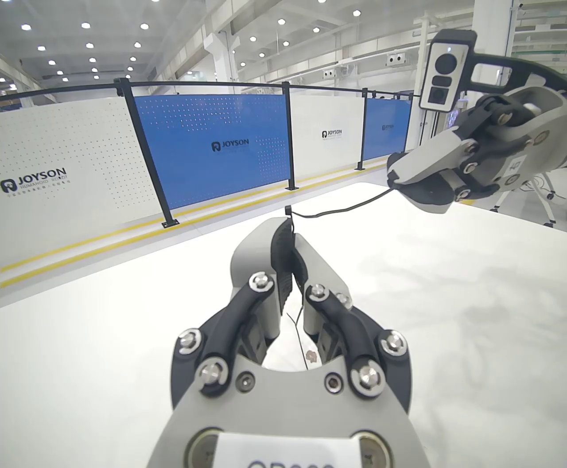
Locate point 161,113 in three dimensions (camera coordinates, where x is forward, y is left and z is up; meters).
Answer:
(1.667, 1.031, 0.983)

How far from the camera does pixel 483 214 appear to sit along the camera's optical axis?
1.503 feet

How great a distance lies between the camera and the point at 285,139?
244.8 centimetres

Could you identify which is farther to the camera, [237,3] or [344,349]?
[237,3]

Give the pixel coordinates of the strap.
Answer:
[336,212]

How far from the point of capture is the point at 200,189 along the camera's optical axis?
2.098 m

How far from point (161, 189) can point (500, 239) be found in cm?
214.5

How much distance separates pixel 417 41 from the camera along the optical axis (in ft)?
13.171

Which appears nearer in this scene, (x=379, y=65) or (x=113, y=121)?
(x=113, y=121)

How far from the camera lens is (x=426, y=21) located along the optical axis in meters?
3.575

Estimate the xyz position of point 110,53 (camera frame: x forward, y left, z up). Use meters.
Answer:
(3.867, 3.578, 3.610)

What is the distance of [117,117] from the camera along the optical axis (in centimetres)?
147.4

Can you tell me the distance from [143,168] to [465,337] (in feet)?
7.002

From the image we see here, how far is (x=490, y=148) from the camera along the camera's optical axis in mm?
152

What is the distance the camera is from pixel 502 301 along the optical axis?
0.252 m

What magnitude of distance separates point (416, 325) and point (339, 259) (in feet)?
0.499

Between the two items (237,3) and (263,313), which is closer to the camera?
(263,313)

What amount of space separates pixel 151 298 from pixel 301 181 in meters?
2.813
